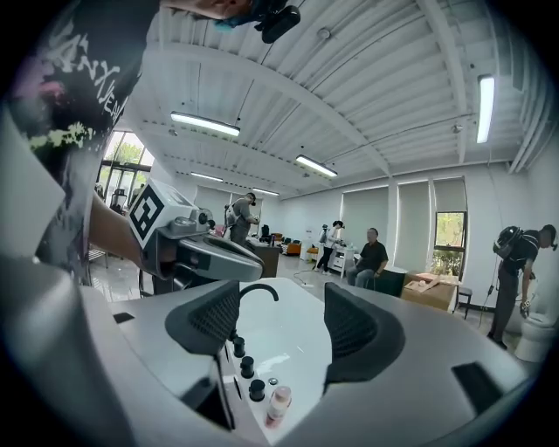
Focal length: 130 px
Could you estimate how far point (333, 242) is from the camera? Round it. Tell me briefly.
Roughly 3.6 m from the viewpoint.

Could you estimate how far point (392, 218) is from the camera? Round it. Tell me briefly.
Roughly 2.8 m from the viewpoint.

Could you estimate how far point (224, 135) is from the camera? Round it. Tell me briefly.
Roughly 2.6 m from the viewpoint.

